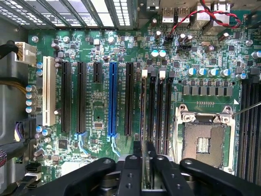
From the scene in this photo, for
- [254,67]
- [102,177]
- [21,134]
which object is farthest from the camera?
[254,67]

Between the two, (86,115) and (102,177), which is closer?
(102,177)

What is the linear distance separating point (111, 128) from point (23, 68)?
139mm

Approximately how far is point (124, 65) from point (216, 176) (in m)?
0.155

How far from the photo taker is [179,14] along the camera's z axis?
7.24 inches

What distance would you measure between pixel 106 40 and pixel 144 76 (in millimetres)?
70

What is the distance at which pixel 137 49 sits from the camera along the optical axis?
203 millimetres

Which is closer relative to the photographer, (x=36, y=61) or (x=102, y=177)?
(x=102, y=177)

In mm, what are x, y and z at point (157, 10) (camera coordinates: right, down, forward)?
(30, -99, 178)

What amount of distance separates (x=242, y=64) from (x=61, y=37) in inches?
9.13

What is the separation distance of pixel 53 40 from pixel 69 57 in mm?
31

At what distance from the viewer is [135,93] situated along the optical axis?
0.204 m

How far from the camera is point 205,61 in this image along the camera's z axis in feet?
0.653

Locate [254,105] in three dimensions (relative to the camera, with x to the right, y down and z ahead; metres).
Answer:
(0.129, 0.006, 0.164)

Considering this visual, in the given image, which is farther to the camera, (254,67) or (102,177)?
(254,67)

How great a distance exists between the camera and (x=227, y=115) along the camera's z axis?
197 millimetres

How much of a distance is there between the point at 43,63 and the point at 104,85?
0.078m

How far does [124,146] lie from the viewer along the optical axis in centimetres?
20.9

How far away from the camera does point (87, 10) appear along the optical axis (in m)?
0.160

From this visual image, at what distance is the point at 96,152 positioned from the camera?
21.1cm

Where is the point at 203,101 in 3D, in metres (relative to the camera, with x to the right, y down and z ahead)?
(0.091, 0.003, 0.201)

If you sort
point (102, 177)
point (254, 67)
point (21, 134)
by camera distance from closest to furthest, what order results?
point (102, 177), point (21, 134), point (254, 67)

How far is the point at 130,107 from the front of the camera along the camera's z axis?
0.203m
